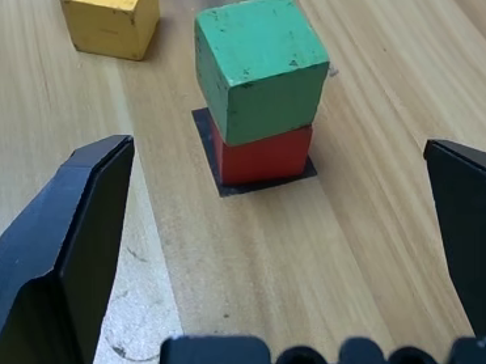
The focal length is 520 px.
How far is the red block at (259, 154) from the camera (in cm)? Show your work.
Physical size ≈ 4.2 cm
Opposite edges: (216, 152), (307, 158)
Size in the image = √((307 - 216)² + (158 - 152)²) = 91 px
Distance = focal length · physical size / size in the image = 520 · 4.2 / 91 = 24.0 cm
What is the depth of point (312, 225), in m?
0.231
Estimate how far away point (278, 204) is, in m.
0.236
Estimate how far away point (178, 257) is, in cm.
21.9
